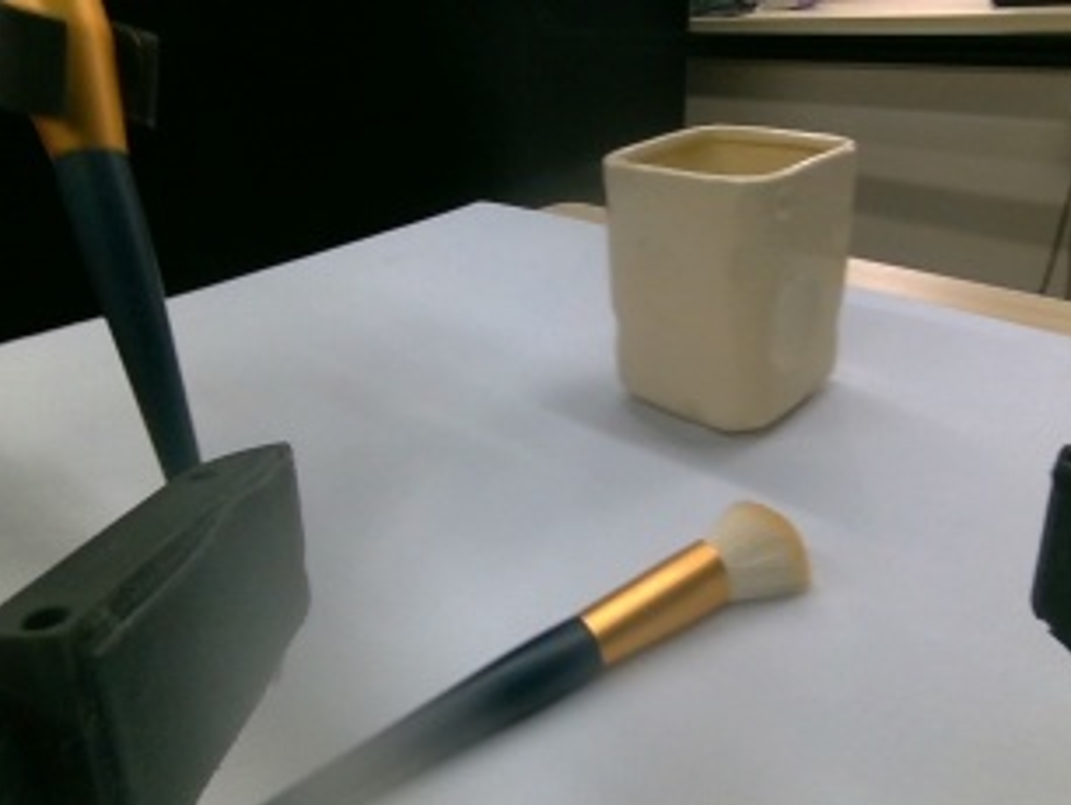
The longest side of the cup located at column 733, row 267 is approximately 14 cm.
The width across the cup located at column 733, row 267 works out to 10 cm.
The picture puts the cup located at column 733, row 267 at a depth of 28 cm.
